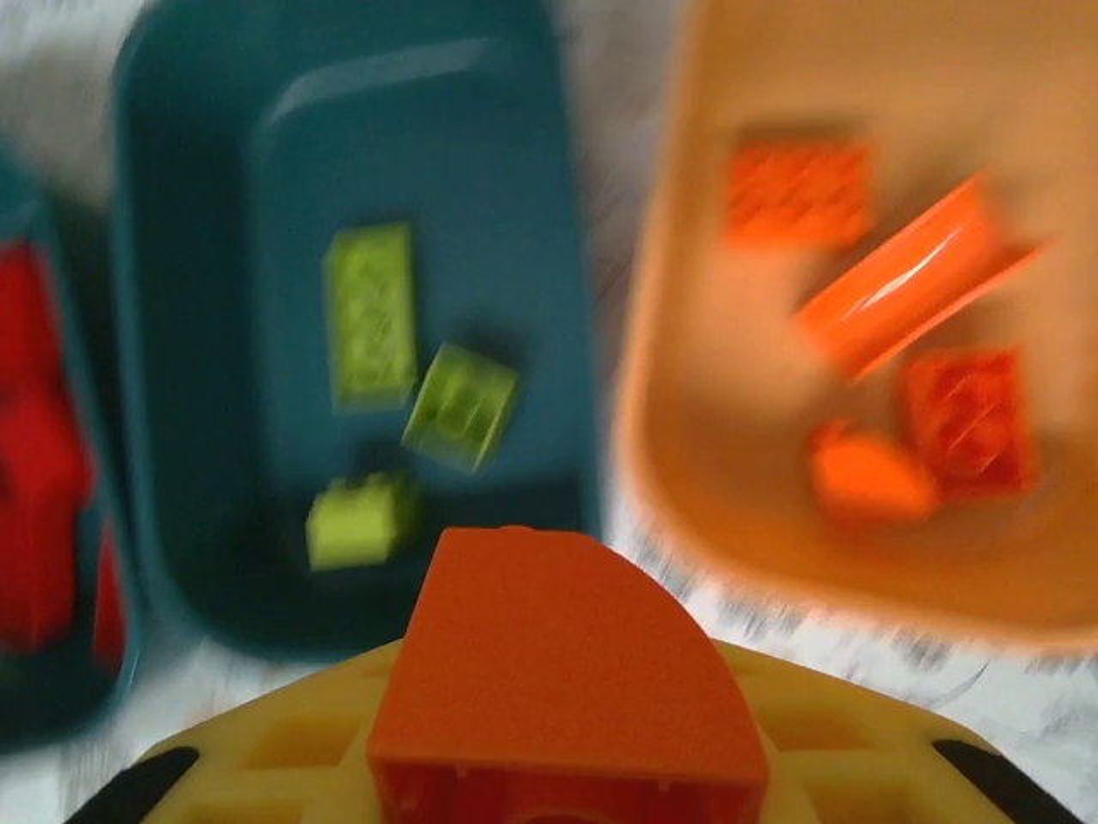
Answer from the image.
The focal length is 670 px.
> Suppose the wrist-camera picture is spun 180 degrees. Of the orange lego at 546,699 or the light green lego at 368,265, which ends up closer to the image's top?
the orange lego
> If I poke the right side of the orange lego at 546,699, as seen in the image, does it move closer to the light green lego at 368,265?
yes
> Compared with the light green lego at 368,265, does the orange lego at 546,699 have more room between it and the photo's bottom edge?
no
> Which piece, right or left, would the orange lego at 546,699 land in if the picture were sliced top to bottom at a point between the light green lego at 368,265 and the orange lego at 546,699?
right
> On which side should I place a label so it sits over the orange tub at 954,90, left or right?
right
